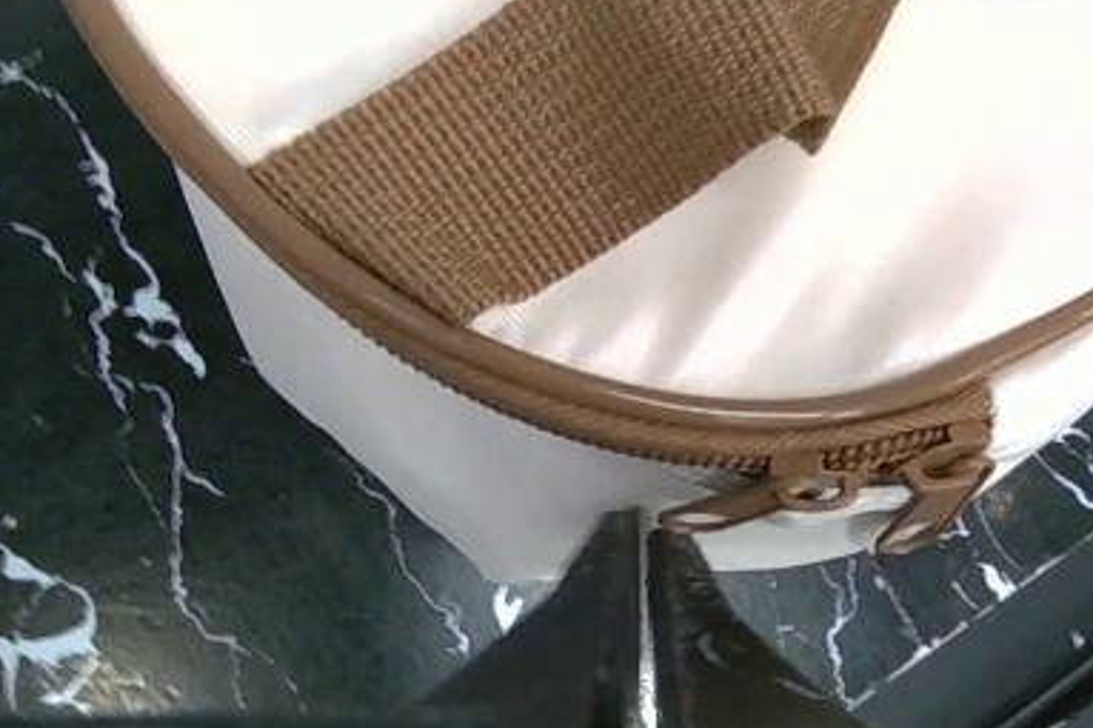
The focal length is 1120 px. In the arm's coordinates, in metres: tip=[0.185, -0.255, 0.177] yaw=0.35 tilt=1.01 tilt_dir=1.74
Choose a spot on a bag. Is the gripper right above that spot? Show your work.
Bag: pixel (740, 212)
Going straight down, the gripper lands at: (494, 547)
Gap right in the image ≈ -0.001 m
Gap up in the image ≈ 0.036 m
Image right, in the arm's axes = (cos(yaw), sin(yaw)) = (cos(0.35), sin(0.35)) = (0.939, 0.343)
Image up, in the arm's axes = (-sin(yaw), cos(yaw)) = (-0.343, 0.939)
Move = gap right * image right + gap up * image up = -0.001 * (0.939, 0.343) + 0.036 * (-0.343, 0.939) = (-0.013, 0.033) m
New position = tip + move = (0.185, -0.255) + (-0.013, 0.033) = (0.172, -0.222) m
Distance to move = sqrt((-0.013)^2 + 0.033^2) = 0.035 m
Lined up (within 0.02 m)? 0.035 >= 0.02, so no
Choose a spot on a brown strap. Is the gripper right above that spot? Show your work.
Brown strap: pixel (709, 27)
Going straight down, the gripper lands at: (494, 547)
Gap right in the image ≈ -0.009 m, after correcting for the viewing angle (in raw pixels, the point is right of the landing spot)
Gap up in the image ≈ 0.049 m
Image right, in the arm's axes = (cos(yaw), sin(yaw)) = (cos(0.35), sin(0.35)) = (0.939, 0.343)
Image up, in the arm's axes = (-sin(yaw), cos(yaw)) = (-0.343, 0.939)
Move = gap right * image right + gap up * image up = -0.009 * (0.939, 0.343) + 0.049 * (-0.343, 0.939) = (-0.025, 0.043) m
New position = tip + move = (0.185, -0.255) + (-0.025, 0.043) = (0.160, -0.212) m
Distance to move = sqrt((-0.025)^2 + 0.043^2) = 0.050 m
Lined up (within 0.02 m)? 0.050 >= 0.02, so no
